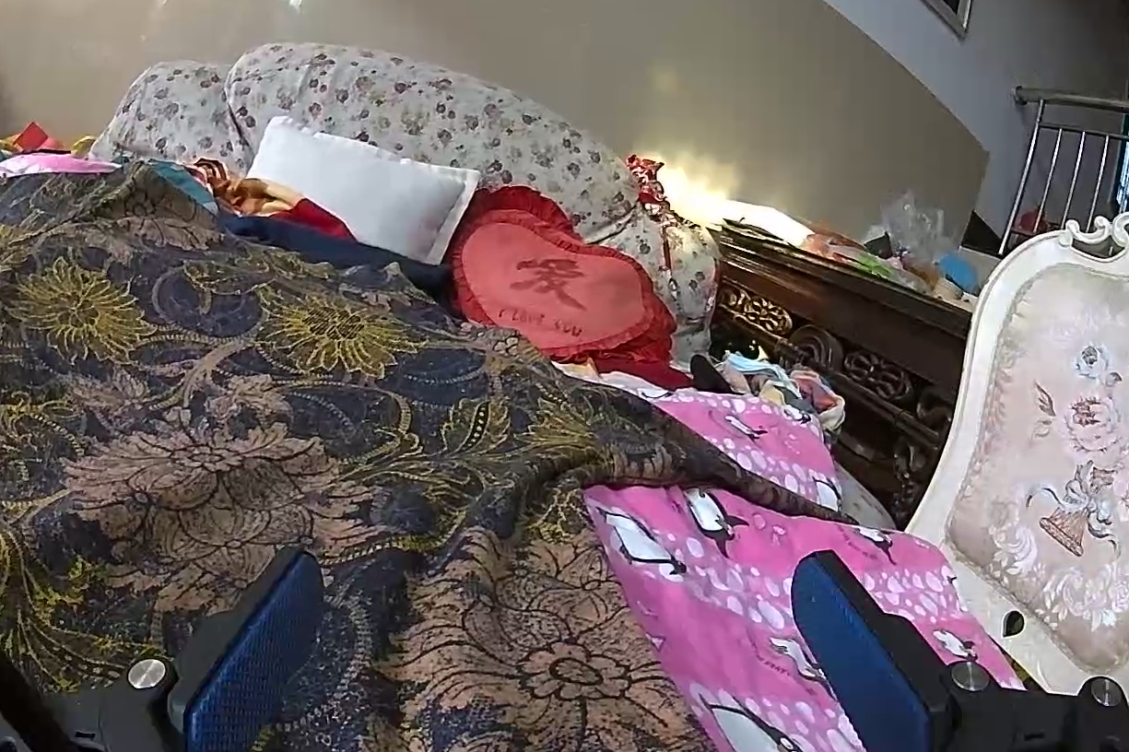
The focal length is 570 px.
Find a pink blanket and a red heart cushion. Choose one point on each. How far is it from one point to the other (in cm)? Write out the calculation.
Pink blanket: at (764, 601), depth ≈ 31.9 cm
Red heart cushion: at (558, 295), depth ≈ 90.2 cm
Gap in the image plane ≈ 30.9 cm
Depth gap = 90.2 − 31.9 = 58.3 cm
Straight-line distance = √(gap in the image plane² + depth gap²) = √(30.9² + 58.3²) = 66.0 cm
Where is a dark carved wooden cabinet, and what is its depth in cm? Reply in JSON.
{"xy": [835, 344], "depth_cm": 102.4}
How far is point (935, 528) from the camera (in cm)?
53.2
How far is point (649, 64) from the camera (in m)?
1.281
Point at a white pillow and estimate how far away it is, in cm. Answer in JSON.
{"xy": [367, 194], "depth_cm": 83.9}
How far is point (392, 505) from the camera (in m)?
0.236
